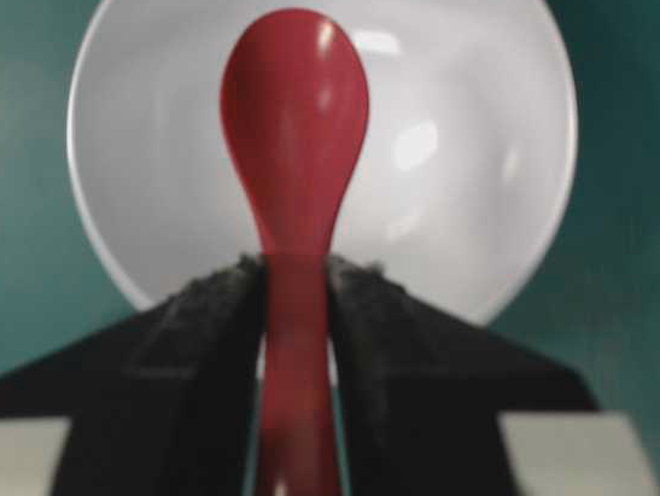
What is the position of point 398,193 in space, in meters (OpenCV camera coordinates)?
(0.026, -0.021, 0.297)

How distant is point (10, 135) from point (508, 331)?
0.219 metres

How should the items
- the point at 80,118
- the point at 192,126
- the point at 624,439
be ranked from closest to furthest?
1. the point at 624,439
2. the point at 80,118
3. the point at 192,126

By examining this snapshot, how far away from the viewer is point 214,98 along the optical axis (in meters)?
0.293

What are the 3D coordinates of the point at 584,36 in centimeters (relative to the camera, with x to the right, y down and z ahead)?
(9.7, -8.1, 30.2)

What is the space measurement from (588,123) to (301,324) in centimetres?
19.1

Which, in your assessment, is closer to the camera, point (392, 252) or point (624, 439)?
point (624, 439)

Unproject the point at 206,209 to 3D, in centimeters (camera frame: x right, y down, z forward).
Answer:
(-4.6, -1.4, 29.2)

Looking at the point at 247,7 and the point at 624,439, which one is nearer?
the point at 624,439

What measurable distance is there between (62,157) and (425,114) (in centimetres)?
15.0

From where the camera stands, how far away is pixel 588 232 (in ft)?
1.008

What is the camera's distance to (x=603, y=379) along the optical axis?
12.19 inches

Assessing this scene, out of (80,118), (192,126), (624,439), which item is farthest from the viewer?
(192,126)

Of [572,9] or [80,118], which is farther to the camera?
[572,9]

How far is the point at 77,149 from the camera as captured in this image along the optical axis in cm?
25.2

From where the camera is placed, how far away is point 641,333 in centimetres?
30.7

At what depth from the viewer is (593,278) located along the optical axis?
1.010 ft

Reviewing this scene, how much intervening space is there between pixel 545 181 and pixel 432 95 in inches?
2.67

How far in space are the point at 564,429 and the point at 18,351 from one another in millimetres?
300

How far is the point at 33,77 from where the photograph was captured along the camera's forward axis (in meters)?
0.319

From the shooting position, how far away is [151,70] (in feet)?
0.904

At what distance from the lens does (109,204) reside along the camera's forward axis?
0.259m

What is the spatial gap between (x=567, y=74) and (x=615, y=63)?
83mm
